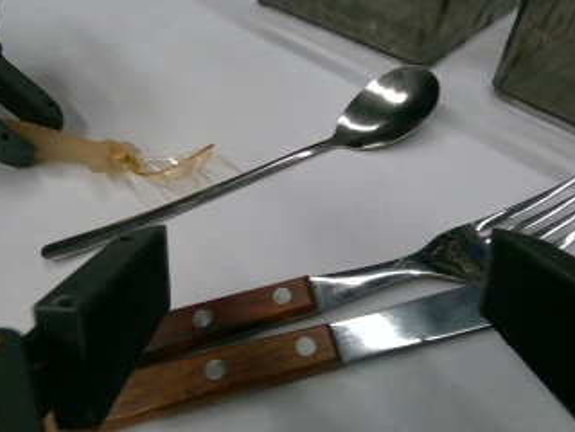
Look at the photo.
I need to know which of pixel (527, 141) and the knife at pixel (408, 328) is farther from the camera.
pixel (527, 141)
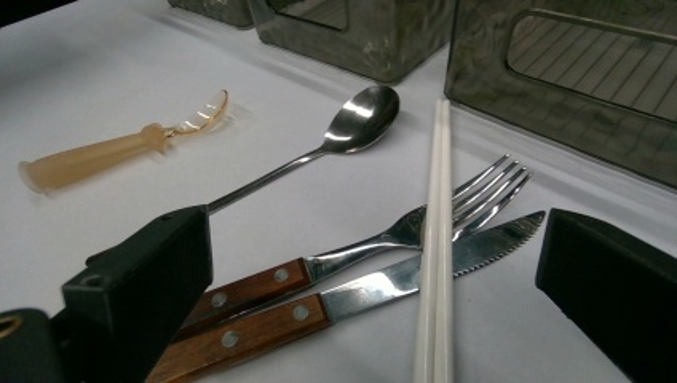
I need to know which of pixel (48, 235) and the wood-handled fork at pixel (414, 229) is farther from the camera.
pixel (48, 235)
